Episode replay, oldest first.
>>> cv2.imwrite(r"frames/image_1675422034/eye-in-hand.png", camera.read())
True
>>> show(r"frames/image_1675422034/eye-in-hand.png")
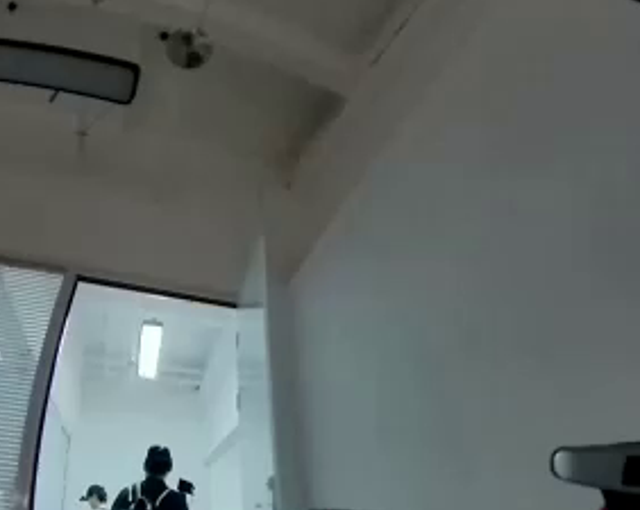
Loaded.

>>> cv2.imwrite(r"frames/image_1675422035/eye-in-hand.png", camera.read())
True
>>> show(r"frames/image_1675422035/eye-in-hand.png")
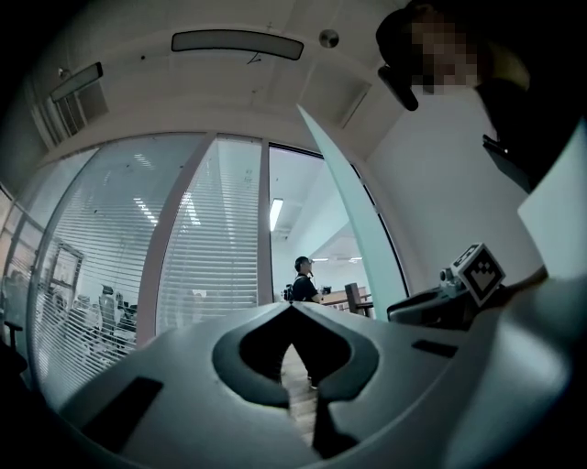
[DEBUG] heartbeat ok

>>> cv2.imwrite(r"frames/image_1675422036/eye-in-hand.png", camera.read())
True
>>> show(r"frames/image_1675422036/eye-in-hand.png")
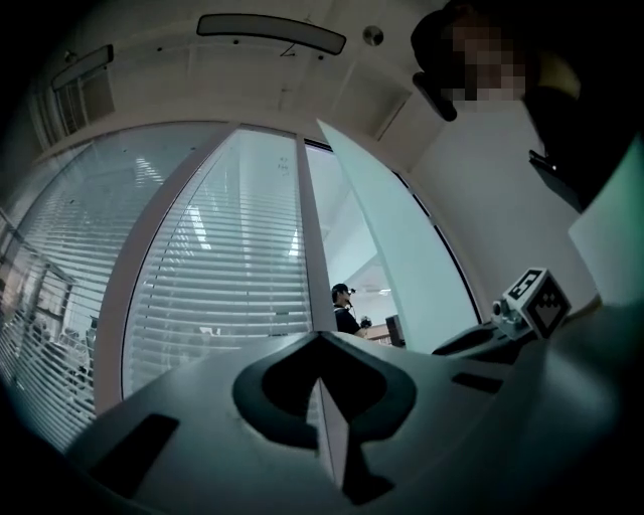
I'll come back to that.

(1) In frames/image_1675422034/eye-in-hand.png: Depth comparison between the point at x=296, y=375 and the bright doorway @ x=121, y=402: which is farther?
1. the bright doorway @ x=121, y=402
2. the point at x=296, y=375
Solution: 1
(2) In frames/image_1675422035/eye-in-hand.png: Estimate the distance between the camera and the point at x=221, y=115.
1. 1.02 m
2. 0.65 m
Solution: 1
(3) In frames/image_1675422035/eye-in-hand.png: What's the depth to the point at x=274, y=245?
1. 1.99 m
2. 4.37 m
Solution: 2
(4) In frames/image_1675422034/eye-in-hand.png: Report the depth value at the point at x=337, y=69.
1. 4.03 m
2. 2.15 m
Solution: 2
